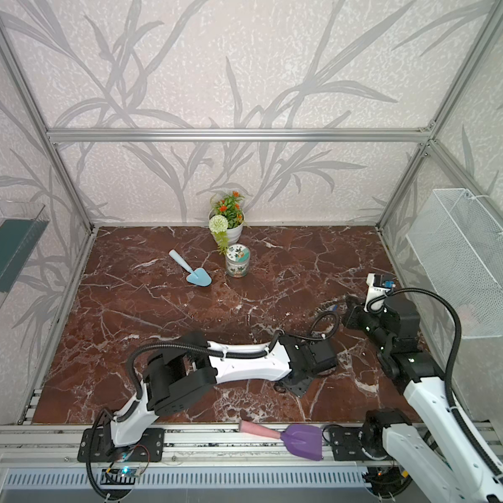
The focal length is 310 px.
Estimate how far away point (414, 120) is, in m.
0.960
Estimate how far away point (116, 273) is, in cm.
109.7
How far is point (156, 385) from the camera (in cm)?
49.6
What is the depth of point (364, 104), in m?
0.930
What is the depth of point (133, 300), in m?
1.022
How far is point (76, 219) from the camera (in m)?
1.208
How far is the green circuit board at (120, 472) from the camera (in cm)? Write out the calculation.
Real span ≈ 9.0 cm
Opposite edges: (101, 472), (140, 472)
Span in the image = 140 − 101 = 39 px
Depth = focal length × real span / span in the image = 310 × 9.0 / 39 = 71.5 cm
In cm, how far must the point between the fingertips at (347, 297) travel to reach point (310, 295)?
22.2
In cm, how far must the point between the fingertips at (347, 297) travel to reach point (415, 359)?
25.9
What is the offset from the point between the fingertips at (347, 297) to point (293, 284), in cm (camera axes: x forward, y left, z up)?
24.8, 8.5, 0.9
